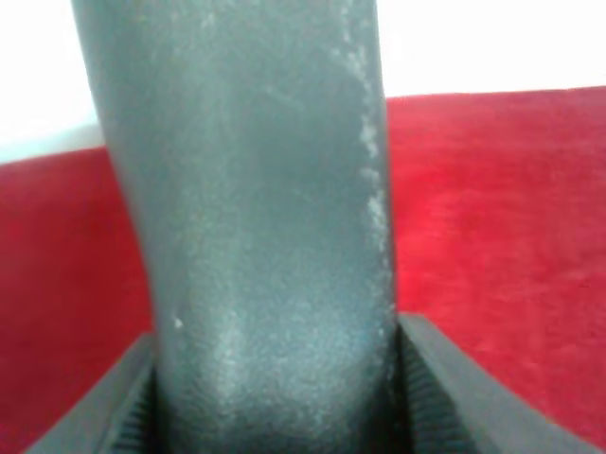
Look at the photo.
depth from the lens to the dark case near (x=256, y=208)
8.4 cm.
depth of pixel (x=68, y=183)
26.7 cm.
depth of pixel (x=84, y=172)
26.8 cm.
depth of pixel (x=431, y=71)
26.2 cm.
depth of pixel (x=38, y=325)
24.9 cm.
